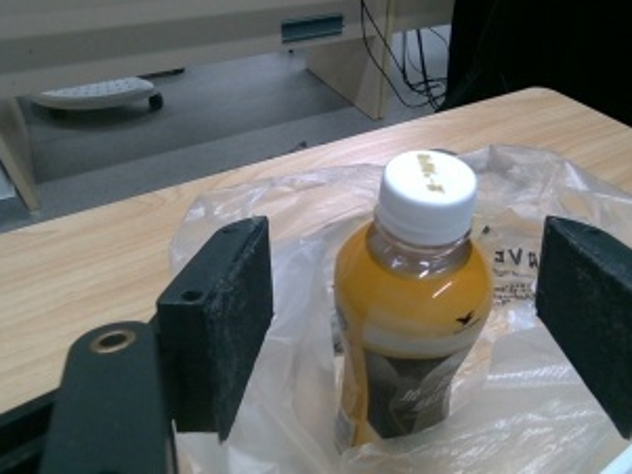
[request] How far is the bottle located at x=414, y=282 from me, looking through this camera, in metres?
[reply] It's roughly 0.146 m from the lens.
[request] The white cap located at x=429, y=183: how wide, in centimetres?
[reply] 2.8 cm or so.
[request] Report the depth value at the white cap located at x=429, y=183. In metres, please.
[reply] Maybe 0.136 m.
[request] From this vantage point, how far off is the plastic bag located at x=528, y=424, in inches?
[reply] Around 6.1 in.
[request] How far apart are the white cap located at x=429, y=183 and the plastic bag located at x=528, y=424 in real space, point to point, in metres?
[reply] roughly 0.091 m
